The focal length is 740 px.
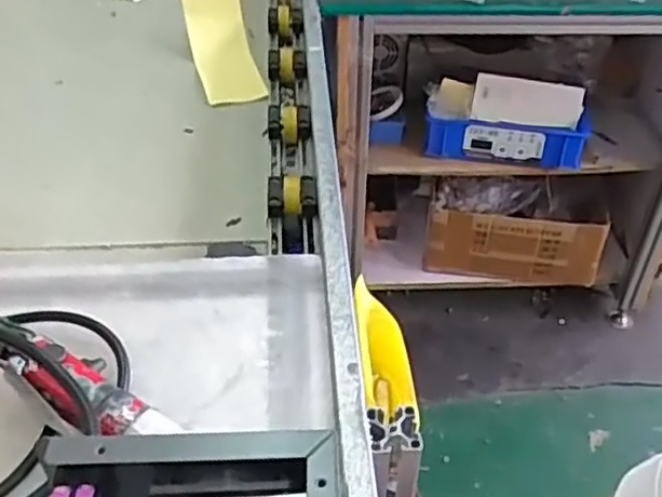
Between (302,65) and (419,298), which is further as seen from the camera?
(419,298)

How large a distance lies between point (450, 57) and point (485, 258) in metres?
0.413

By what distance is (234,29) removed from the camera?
1.096 m

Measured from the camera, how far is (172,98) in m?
1.007

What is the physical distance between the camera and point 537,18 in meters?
1.132

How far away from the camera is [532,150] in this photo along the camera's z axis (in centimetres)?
134.5

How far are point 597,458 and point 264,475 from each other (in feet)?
3.917

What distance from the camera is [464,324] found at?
1572 millimetres

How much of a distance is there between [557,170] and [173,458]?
117.2 cm

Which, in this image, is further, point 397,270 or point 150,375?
point 397,270

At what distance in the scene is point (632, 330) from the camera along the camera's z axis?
1.600 m

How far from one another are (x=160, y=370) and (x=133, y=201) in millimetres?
361

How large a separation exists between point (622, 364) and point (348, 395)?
3.756 feet

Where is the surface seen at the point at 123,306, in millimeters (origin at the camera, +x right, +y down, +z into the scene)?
(-172, 48, 625)

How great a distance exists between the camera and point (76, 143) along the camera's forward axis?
98.2 centimetres

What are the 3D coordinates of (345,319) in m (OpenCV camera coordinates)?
(0.012, 0.058, 0.610)

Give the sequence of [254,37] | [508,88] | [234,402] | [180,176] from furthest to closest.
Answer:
[508,88], [254,37], [180,176], [234,402]

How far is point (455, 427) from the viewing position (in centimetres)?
140.0

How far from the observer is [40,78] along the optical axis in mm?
1085

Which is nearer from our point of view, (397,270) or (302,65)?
(302,65)

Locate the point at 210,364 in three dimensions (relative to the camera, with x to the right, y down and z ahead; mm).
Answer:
(-95, 91, 588)

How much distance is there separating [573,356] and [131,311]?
1.151m

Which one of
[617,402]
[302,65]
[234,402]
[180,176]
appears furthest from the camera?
[617,402]
